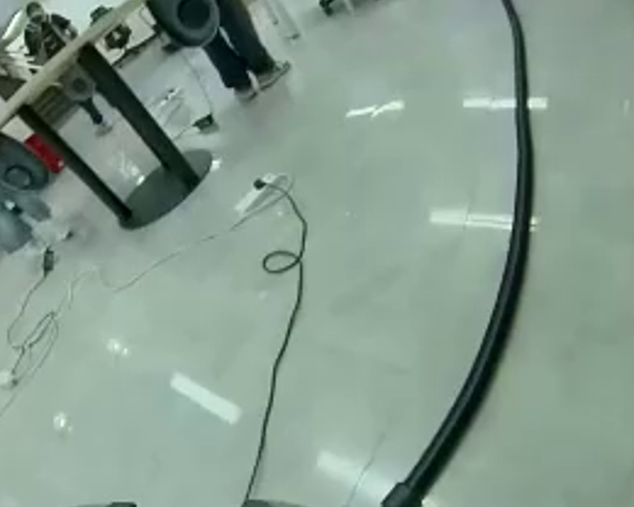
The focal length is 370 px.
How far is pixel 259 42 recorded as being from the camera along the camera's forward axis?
214.4cm

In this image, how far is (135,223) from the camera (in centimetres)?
157.6

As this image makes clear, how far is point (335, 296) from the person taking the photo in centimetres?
88.9

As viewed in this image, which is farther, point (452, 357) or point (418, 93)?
point (418, 93)

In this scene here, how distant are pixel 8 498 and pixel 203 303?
0.910 meters

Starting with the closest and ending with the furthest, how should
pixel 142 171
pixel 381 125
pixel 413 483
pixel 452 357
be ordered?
pixel 413 483
pixel 452 357
pixel 381 125
pixel 142 171

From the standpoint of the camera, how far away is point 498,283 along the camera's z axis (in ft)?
2.540

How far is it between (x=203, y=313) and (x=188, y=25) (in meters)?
1.356

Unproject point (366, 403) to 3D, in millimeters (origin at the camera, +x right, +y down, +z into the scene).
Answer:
(104, 274, 680)

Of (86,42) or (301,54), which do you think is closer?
(86,42)

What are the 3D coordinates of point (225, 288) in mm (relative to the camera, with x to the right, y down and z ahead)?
(-257, 98, 1040)

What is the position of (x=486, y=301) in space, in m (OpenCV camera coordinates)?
(0.338, 0.084, 0.755)

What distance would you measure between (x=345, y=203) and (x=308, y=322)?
40.9 cm

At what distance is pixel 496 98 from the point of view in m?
1.209

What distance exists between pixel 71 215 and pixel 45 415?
1724 millimetres

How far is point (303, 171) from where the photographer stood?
1.322 m

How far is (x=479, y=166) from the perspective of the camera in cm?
102.3

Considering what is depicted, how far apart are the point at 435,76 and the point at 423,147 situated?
0.469 metres

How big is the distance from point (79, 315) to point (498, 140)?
156.6 centimetres

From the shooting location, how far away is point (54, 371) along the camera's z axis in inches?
41.77

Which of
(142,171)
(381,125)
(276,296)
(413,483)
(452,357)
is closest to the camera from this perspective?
(413,483)

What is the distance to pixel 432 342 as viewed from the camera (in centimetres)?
73.1
